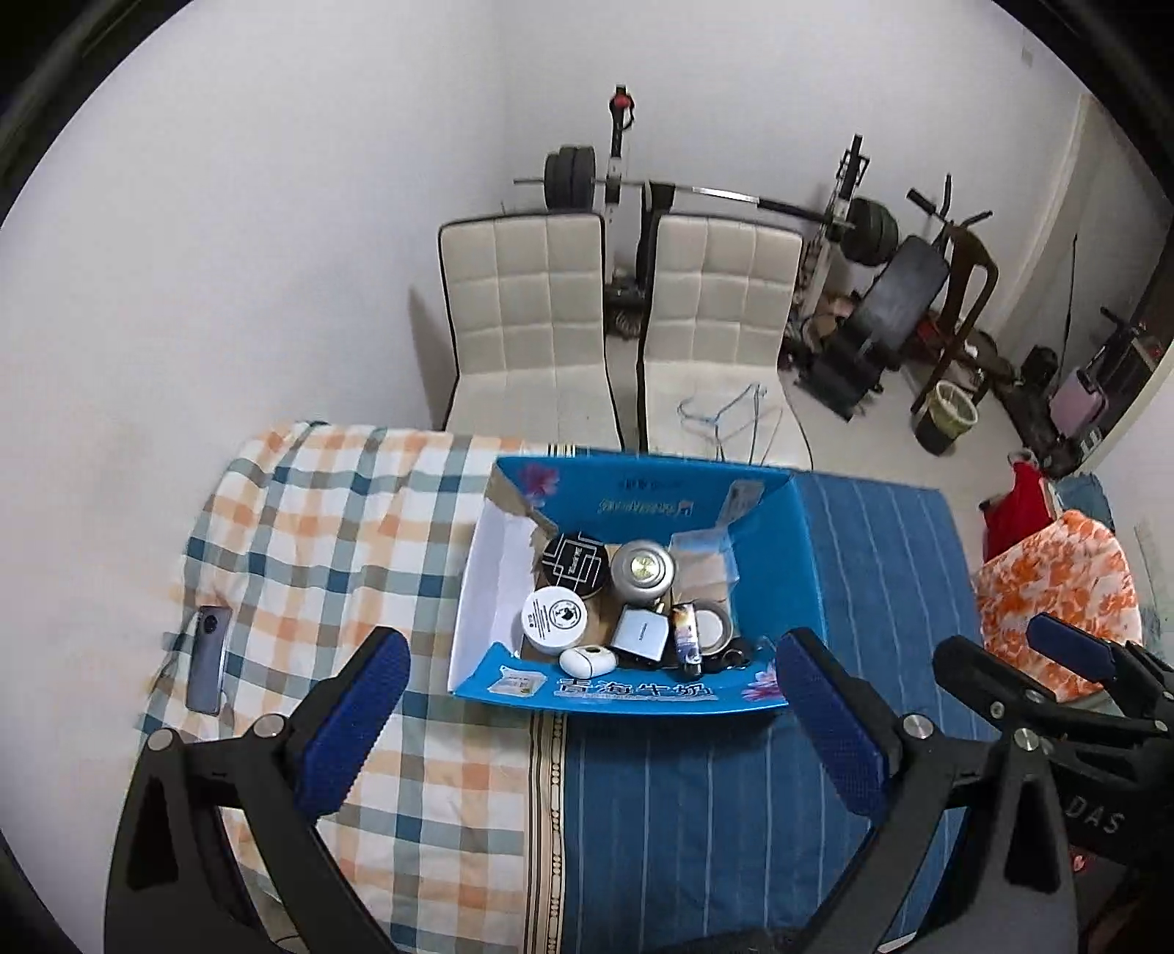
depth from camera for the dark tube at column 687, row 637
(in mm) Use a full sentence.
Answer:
From the viewpoint of this photo, the dark tube at column 687, row 637 is 426 mm away.
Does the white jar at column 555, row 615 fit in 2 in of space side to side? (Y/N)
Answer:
N.
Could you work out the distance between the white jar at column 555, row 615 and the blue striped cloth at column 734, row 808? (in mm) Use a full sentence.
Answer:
distance from the white jar at column 555, row 615 to the blue striped cloth at column 734, row 808 is roughly 279 mm
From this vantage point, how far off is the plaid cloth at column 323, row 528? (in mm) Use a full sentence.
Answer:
In camera coordinates, the plaid cloth at column 323, row 528 has a depth of 513 mm.
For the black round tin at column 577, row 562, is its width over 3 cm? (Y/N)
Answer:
Y.
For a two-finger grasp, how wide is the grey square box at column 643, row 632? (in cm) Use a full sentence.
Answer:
A gripper closing on the grey square box at column 643, row 632 needs an opening of about 5.3 cm.
